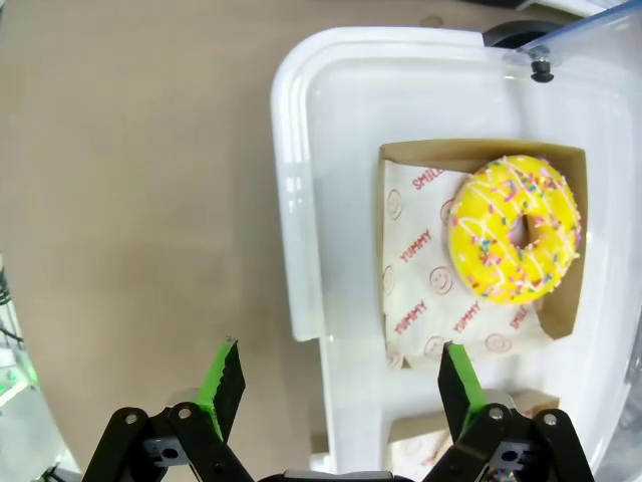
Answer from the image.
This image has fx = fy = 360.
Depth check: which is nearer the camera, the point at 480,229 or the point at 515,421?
point at 515,421
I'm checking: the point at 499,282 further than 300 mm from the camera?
no
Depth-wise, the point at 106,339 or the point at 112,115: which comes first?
point at 112,115
